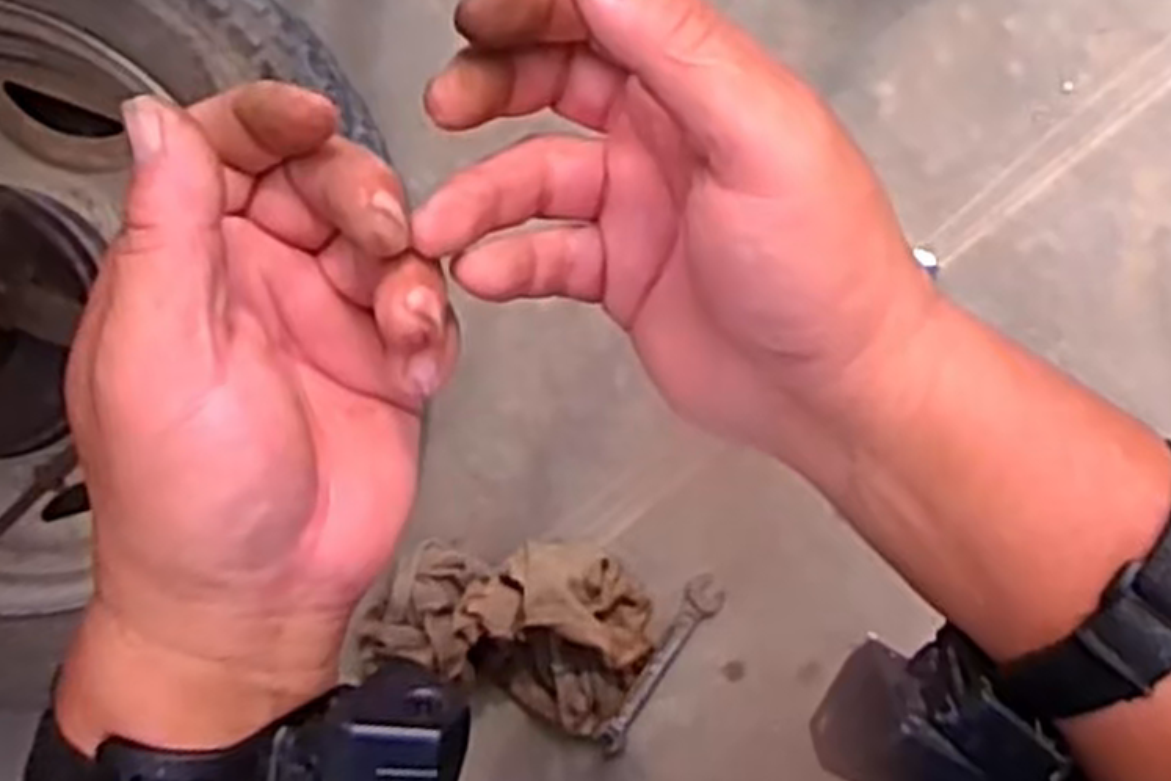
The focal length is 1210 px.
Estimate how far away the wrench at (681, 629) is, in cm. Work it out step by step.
Edges: (714, 578), (609, 757)
True size parallel to the image plane ≈ 12.2 cm
Apparent size = √((714 − 609)² + (757 − 578)²) = 208 px
Depth = focal length × true size ÷ apparent size = 1210 × 12.2 ÷ 208 = 71.0 cm
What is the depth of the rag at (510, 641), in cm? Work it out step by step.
Edges: (390, 581), (647, 661)
True size parallel to the image plane ≈ 15.4 cm
Apparent size = √((647 − 390)² + (661 − 581)²) = 269 px
Depth = focal length × true size ÷ apparent size = 1210 × 15.4 ÷ 269 = 69.3 cm
